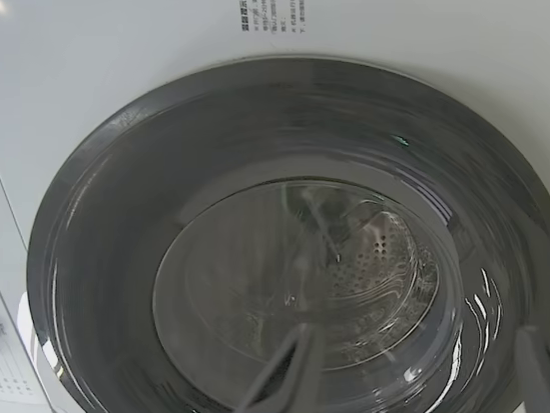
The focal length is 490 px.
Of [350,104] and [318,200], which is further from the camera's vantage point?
[318,200]

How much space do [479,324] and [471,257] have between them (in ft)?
0.257

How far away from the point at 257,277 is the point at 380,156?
0.192m

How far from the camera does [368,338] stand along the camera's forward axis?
20.87 inches

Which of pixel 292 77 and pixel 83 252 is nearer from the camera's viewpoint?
pixel 292 77

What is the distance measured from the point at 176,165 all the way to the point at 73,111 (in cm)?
8.7

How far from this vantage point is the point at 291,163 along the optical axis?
0.403 metres

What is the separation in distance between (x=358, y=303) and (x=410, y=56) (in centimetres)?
26.1

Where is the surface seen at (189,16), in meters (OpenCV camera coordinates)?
(-0.055, -0.129, 0.378)

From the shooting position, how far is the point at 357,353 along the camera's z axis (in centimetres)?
53.8

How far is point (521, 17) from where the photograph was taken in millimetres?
350

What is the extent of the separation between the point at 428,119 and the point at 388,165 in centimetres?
5.3

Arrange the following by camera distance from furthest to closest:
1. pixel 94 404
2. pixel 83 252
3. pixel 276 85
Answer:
pixel 94 404 > pixel 83 252 > pixel 276 85

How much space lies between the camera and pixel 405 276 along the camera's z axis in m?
0.494

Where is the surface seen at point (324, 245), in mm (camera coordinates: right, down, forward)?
(48, 37, 488)

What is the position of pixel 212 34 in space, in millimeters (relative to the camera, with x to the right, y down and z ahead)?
(-41, -119, 381)

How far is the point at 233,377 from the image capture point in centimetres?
53.7

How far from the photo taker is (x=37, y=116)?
1.389 feet

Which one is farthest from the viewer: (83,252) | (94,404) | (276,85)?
(94,404)

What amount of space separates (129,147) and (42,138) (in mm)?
90

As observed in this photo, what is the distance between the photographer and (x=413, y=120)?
350 mm

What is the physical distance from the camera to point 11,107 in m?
0.423

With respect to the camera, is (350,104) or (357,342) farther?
(357,342)
